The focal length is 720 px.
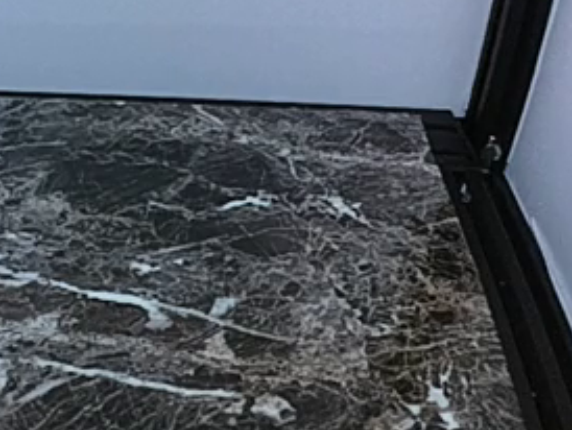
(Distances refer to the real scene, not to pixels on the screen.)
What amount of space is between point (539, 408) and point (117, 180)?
239mm

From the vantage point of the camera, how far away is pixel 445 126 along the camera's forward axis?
0.479 meters

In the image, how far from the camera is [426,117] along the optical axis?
0.481m

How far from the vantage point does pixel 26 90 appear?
0.458m

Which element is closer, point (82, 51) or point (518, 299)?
point (518, 299)

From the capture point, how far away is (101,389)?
0.882 ft

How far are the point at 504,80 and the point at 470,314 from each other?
0.202 metres

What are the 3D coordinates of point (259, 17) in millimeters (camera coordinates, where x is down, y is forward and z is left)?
(-124, 442, 15)

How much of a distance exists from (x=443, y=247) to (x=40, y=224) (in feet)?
0.657

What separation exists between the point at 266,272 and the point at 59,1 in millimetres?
226

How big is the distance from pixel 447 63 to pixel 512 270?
16.4cm

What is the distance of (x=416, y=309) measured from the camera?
1.062 ft

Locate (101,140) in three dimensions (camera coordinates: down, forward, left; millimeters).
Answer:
(-42, 394, 105)

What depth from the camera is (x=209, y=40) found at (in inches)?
17.66

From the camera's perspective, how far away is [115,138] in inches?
15.68

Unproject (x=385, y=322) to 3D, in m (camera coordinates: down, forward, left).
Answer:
(0.048, 0.316, -0.045)

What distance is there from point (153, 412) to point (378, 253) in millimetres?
138

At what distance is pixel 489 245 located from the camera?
39.3cm

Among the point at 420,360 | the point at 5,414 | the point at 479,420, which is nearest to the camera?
the point at 5,414

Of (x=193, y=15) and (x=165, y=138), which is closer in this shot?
(x=165, y=138)

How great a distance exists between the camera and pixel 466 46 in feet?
1.538

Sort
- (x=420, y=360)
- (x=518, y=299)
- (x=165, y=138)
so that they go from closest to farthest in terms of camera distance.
1. (x=420, y=360)
2. (x=518, y=299)
3. (x=165, y=138)

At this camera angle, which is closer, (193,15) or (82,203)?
(82,203)
